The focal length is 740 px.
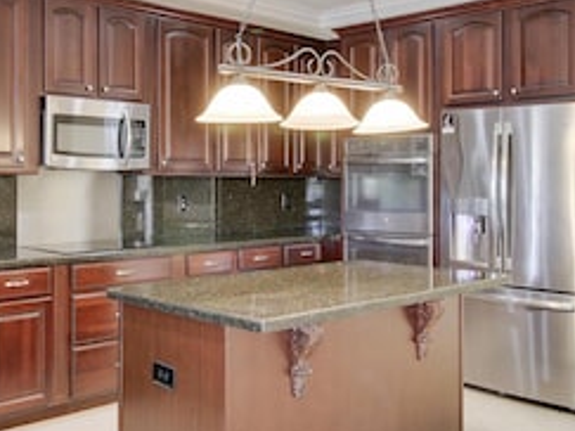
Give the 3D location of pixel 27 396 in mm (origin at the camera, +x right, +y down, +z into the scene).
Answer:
(-1370, 948, 3770)

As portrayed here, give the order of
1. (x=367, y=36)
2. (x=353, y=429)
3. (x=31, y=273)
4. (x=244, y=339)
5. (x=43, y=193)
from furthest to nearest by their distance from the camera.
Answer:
(x=367, y=36) → (x=43, y=193) → (x=31, y=273) → (x=353, y=429) → (x=244, y=339)

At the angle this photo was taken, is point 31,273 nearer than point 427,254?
Yes

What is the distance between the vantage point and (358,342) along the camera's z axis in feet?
9.74

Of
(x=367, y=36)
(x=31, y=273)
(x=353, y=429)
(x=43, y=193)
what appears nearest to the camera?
(x=353, y=429)

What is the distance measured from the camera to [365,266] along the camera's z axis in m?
3.65

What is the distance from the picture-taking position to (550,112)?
4.38 meters

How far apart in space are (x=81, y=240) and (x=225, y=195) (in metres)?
1.33

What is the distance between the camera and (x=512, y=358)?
15.1 ft

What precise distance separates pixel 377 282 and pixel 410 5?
3067 millimetres

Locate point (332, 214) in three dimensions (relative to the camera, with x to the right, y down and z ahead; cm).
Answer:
(36, -1, 642)

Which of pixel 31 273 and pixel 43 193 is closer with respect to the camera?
pixel 31 273

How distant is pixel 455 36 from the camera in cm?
494

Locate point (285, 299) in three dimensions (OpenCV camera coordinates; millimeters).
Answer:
(-19, 293, 2627)

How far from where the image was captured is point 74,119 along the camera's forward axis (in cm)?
417

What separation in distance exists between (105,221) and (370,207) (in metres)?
1.84

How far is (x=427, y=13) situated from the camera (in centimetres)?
503

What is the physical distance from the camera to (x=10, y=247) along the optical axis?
4138mm

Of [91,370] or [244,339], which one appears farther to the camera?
[91,370]

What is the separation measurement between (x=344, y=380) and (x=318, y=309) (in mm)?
562

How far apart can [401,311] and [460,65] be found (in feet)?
7.53

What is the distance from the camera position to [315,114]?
3.04 metres

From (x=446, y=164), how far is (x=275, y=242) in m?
1.22
